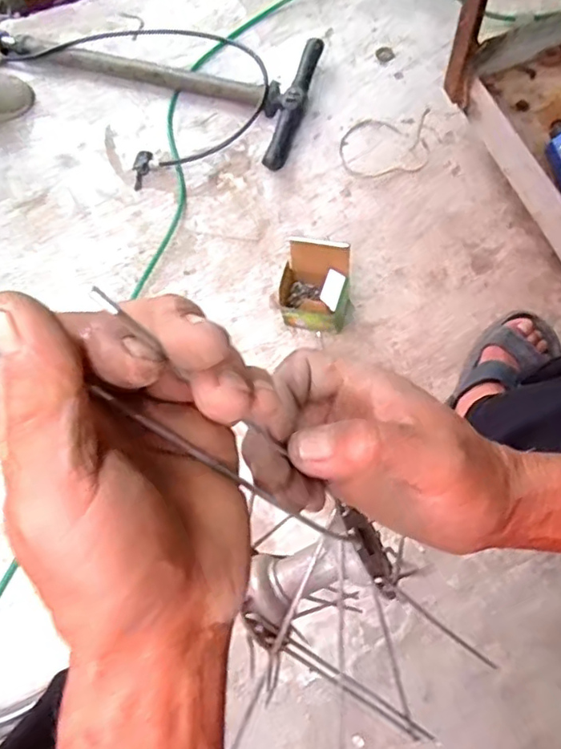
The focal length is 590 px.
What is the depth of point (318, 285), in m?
0.785
